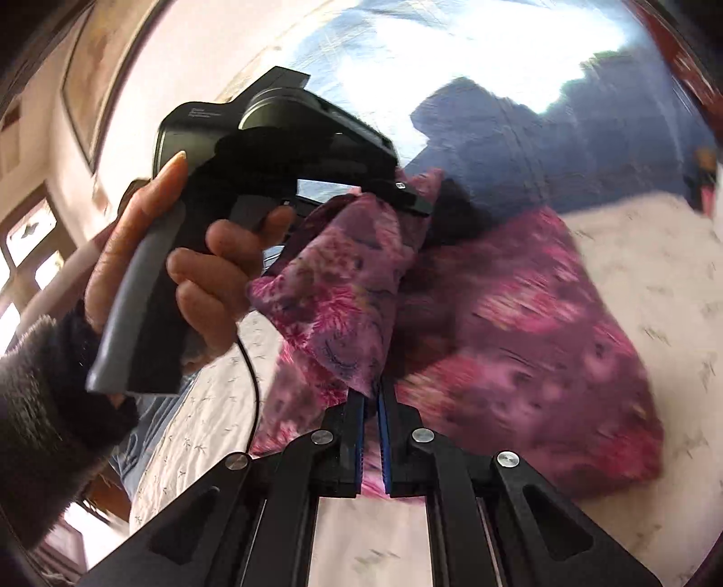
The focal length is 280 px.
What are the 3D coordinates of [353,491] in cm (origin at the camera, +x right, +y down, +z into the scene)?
(-0.4, 5.0, 6.4)

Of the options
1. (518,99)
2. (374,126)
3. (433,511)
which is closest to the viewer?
(433,511)

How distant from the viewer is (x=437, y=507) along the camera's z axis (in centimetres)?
5.0

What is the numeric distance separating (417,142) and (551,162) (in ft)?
0.532

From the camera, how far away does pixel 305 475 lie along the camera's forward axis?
0.198 ft

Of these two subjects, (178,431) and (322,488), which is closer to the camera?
(322,488)

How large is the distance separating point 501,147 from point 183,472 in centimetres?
56.8

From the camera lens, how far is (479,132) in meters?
0.254

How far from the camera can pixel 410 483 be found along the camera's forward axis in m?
0.063

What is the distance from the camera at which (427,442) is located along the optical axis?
0.073 meters

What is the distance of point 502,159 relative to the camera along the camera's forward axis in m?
0.255

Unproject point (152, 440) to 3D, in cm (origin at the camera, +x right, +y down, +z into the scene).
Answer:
(-41.5, 25.7, 37.6)

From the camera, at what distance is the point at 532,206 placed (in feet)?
0.858

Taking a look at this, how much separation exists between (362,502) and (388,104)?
0.413 m

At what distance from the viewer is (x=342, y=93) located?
0.303 m

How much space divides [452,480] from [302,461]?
0.039 metres

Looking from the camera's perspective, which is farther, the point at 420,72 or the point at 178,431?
the point at 178,431
